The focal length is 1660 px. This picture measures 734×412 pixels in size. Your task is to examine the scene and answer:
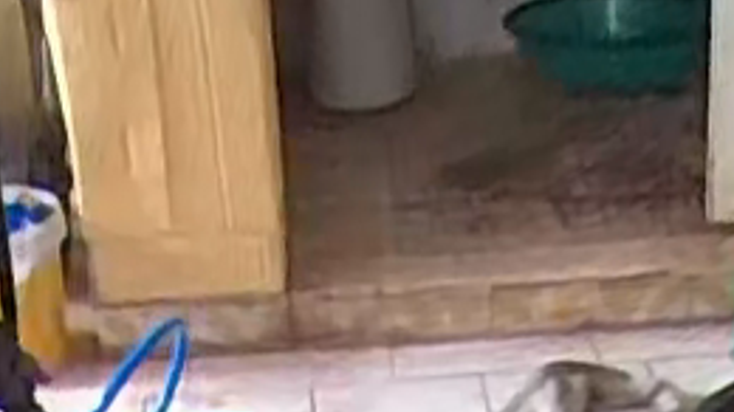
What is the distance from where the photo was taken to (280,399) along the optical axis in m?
2.078

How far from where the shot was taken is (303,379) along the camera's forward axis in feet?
6.768

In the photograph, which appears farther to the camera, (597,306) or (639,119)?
(639,119)

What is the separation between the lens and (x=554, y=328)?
2196 millimetres

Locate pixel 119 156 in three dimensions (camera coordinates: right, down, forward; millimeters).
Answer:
(-314, -63, 2120)

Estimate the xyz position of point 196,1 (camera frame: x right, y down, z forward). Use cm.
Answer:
(-20.8, -24.9, 203.5)

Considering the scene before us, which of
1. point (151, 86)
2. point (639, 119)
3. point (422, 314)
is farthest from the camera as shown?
point (639, 119)

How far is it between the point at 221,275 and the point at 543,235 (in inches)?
20.34

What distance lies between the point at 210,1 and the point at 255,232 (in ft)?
1.017

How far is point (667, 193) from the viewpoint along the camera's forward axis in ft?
8.289

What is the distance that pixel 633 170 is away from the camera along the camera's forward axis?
2639 mm

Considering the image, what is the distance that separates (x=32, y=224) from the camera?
212.0 centimetres

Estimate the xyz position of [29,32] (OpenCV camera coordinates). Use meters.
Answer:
(-0.558, -0.286, 2.765)

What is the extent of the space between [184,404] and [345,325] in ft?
0.796

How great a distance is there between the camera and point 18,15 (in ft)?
9.215

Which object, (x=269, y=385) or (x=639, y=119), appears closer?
(x=269, y=385)

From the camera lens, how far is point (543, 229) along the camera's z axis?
7.964 ft

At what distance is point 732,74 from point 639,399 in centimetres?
50.6

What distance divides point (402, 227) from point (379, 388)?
1.636 ft

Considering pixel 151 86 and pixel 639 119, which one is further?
pixel 639 119

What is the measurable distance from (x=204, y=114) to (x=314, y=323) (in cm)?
31.7

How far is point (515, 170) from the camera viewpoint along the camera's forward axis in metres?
2.677

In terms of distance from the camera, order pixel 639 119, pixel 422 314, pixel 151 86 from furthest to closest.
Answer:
pixel 639 119, pixel 422 314, pixel 151 86
